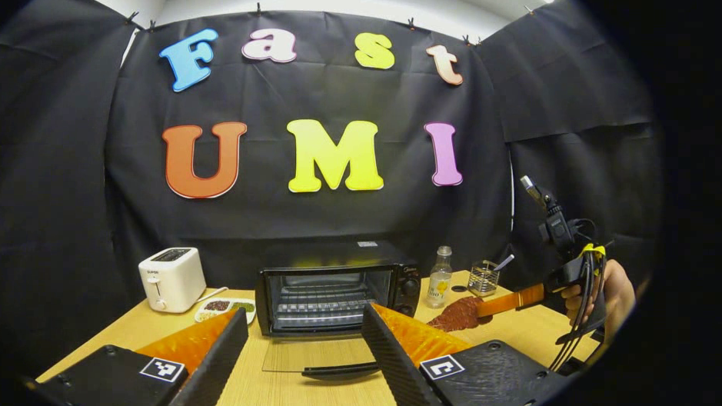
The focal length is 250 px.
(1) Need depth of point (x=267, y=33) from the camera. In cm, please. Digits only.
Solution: 72.9
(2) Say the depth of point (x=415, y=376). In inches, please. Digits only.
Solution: 2.6
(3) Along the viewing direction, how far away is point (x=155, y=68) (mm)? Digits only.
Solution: 559
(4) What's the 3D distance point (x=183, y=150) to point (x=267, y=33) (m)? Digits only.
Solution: 0.652
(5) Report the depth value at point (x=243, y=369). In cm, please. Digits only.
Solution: 31.0
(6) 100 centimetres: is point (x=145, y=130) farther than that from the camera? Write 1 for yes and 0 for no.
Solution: 0
